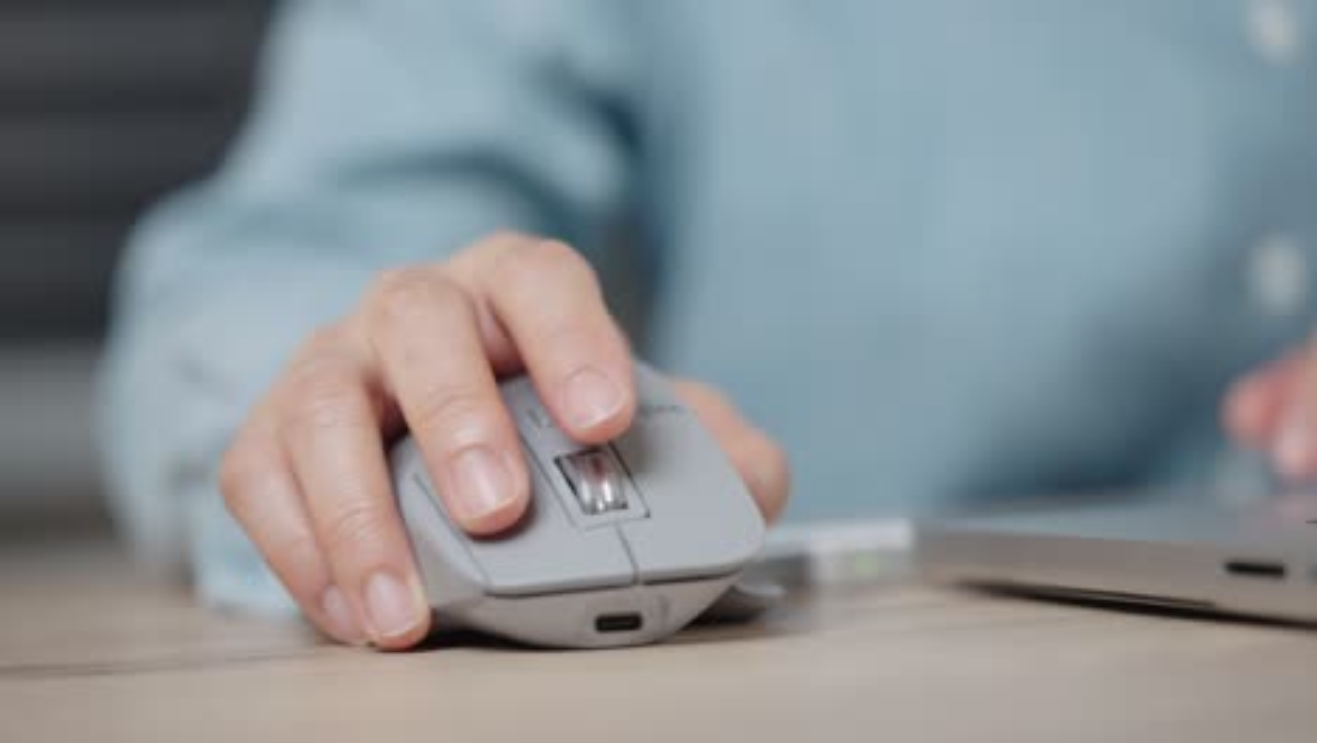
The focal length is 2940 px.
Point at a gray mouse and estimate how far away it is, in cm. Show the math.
Pixel: (592, 530)
Edges: (417, 561), (752, 499)
Apparent size = sqrt((752 - 417)^2 + (561 - 499)^2) = 341 px
Real size: about 7.3 cm
Depth = focal length * real size / apparent size = 2940 * 7.3 / 341 = 62.9 cm
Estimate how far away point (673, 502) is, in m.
0.635
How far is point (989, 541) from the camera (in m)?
0.694
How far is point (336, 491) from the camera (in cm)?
65.3
